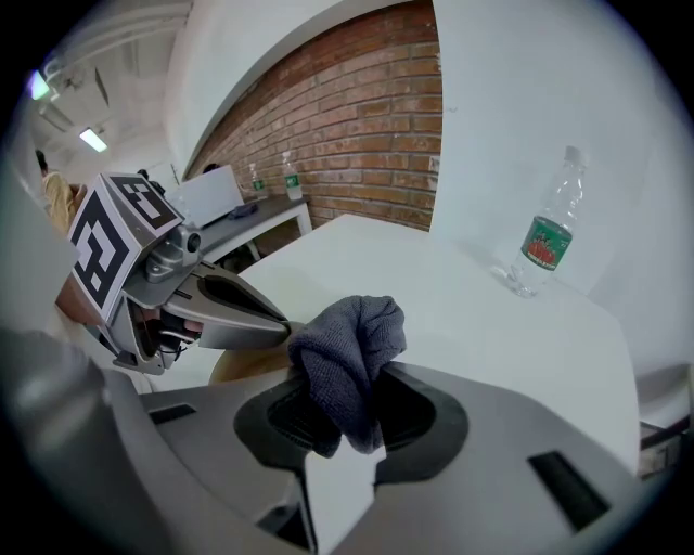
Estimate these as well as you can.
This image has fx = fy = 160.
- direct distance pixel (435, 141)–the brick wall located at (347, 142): 30.6 cm
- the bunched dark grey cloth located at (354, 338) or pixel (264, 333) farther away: Pixel (264, 333)
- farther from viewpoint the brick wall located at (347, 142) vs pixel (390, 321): The brick wall located at (347, 142)
